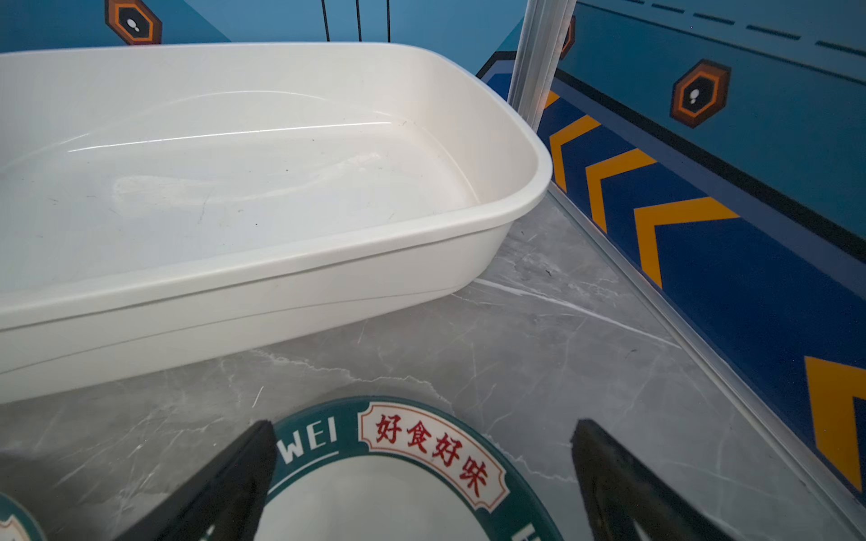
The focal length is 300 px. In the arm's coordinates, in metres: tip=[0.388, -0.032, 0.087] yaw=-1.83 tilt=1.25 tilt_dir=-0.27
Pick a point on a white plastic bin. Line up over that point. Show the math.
White plastic bin: pixel (245, 196)
Where the gripper would land: (414, 490)
Error right in the picture ≈ -0.163 m
Error up in the picture ≈ 0.218 m
Picture right, in the arm's axes = (cos(yaw), sin(yaw)) = (cos(-1.83), sin(-1.83)) = (-0.256, -0.967)
Picture up, in the arm's axes = (-sin(yaw), cos(yaw)) = (0.967, -0.256)
Move = error right × picture right + error up × picture up = -0.163 × (-0.256, -0.967) + 0.218 × (0.967, -0.256) = (0.253, 0.102) m
Target = tip + move = (0.388, -0.032) + (0.253, 0.102) = (0.641, 0.070) m
Length of the move = √(0.253² + 0.102²) = 0.273 m
Lined up before the move (within 0.02 m)? 0.273 ≥ 0.02, so no
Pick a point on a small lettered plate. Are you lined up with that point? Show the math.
Small lettered plate: pixel (386, 470)
Where the gripper would land: (414, 490)
Error right in the picture ≈ -0.014 m
Error up in the picture ≈ 0.008 m
Picture right, in the arm's axes = (cos(yaw), sin(yaw)) = (cos(-1.83), sin(-1.83)) = (-0.256, -0.967)
Picture up, in the arm's axes = (-sin(yaw), cos(yaw)) = (0.967, -0.256)
Move = error right × picture right + error up × picture up = -0.014 × (-0.256, -0.967) + 0.008 × (0.967, -0.256) = (0.011, 0.011) m
Target = tip + move = (0.388, -0.032) + (0.011, 0.011) = (0.399, -0.021) m
Length of the move = √(0.011² + 0.011²) = 0.016 m
Lined up (within 0.02 m)? 0.016 < 0.02, so yes
